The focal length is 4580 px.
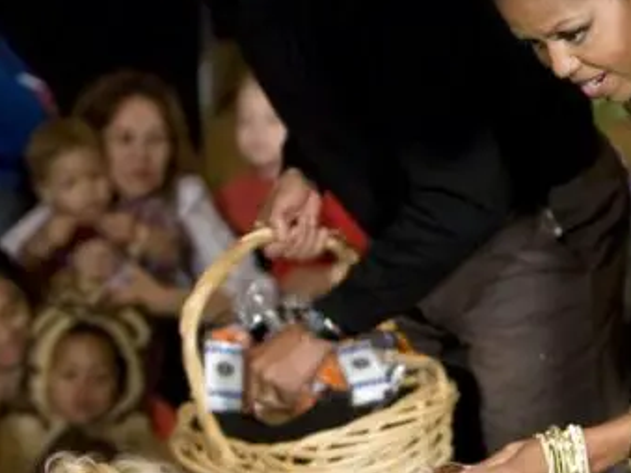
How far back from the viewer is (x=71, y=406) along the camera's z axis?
29.6ft

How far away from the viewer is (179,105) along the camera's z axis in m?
10.2

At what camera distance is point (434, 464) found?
21.7 feet

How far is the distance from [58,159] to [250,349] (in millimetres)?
2926

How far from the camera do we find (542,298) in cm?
742

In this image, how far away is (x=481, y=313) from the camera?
294 inches

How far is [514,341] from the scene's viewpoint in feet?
24.4

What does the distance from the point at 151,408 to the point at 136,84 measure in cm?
104

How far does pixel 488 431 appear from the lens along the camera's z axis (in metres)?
7.51

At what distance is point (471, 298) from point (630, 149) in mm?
2298

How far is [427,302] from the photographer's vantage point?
7502mm

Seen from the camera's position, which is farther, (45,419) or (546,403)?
(45,419)

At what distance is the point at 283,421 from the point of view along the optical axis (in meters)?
6.81

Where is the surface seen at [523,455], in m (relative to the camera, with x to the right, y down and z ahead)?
(0.24, 0.25, 5.17)

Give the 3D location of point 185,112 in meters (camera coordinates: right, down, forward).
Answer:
(-0.29, -0.28, 10.35)

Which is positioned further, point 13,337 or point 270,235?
point 13,337

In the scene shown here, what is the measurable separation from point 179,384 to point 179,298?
213 millimetres

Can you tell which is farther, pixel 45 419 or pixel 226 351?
pixel 45 419

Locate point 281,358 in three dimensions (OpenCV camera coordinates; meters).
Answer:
(-0.05, 0.18, 6.76)

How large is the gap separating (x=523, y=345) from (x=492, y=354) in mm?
71

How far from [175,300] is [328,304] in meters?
2.87
